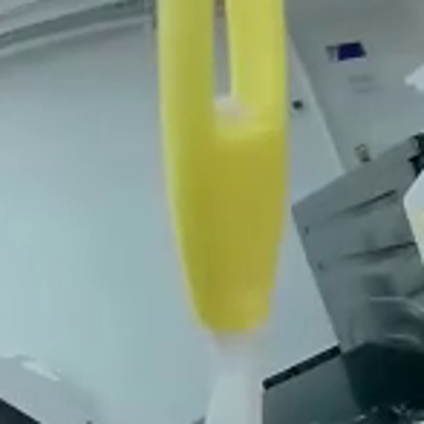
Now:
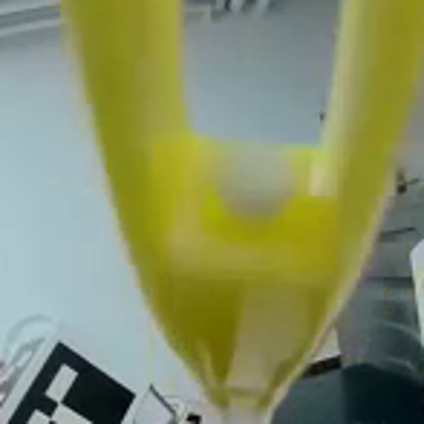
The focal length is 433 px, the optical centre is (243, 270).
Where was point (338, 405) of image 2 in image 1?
[347, 395]
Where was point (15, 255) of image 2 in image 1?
out of view
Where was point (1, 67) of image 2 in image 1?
out of view
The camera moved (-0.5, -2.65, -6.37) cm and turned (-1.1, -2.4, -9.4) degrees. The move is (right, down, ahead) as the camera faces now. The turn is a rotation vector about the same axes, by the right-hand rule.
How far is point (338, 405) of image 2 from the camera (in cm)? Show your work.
Match in image 1: (347, 395)
Lens distortion: small
Without the rotation = (347, 395) rotated by (1.1, 2.4, 9.4) degrees = (344, 404)
Disparity in x = 344 − 338 = 6 px, too small to triangulate
Depth ≈ 64.4 cm
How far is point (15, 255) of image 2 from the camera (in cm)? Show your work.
Match in image 1: out of view, so can't triangulate
Depth ≈ 217.5 cm
